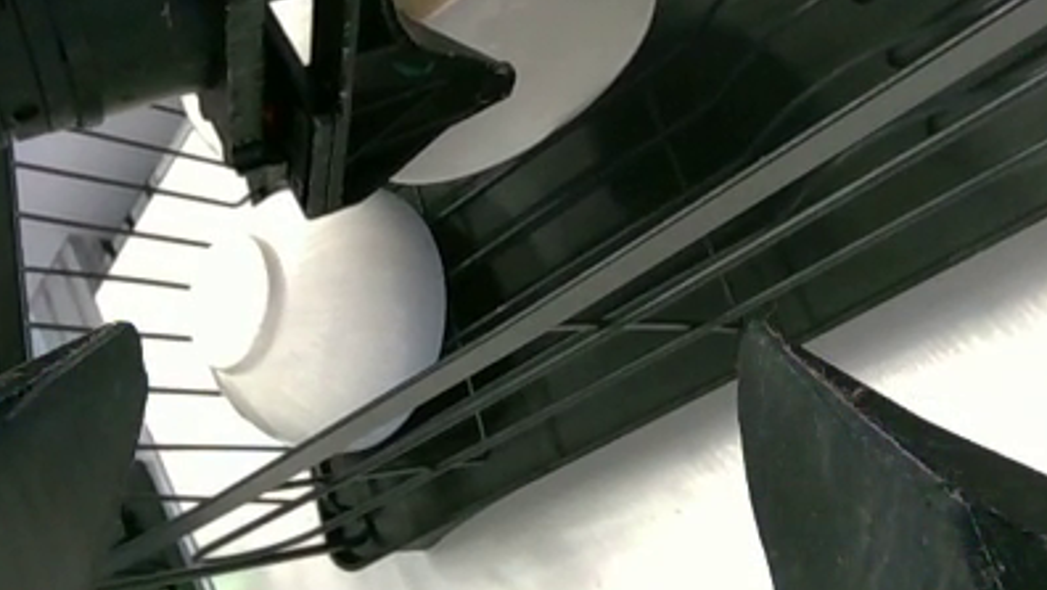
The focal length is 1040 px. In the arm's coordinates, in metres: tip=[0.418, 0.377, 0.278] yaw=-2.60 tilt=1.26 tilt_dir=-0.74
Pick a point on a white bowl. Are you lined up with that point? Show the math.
White bowl: pixel (321, 313)
Where the gripper would land, going straight down: (982, 435)
Error right in the image ≈ -0.201 m
Error up in the image ≈ 0.050 m
Image right, in the arm's axes = (cos(yaw), sin(yaw)) = (cos(-2.60), sin(-2.60)) = (-0.857, -0.516)
Image up, in the arm's axes = (-sin(yaw), cos(yaw)) = (0.516, -0.857)
Move = error right × image right + error up × image up = -0.201 × (-0.857, -0.516) + 0.050 × (0.516, -0.857) = (0.198, 0.061) m
Goal = tip + move = (0.418, 0.377) + (0.198, 0.061) = (0.616, 0.438) m
Length of the move = √(0.198² + 0.061²) = 0.207 m
Lined up (within 0.02 m)? 0.207 ≥ 0.02, so no
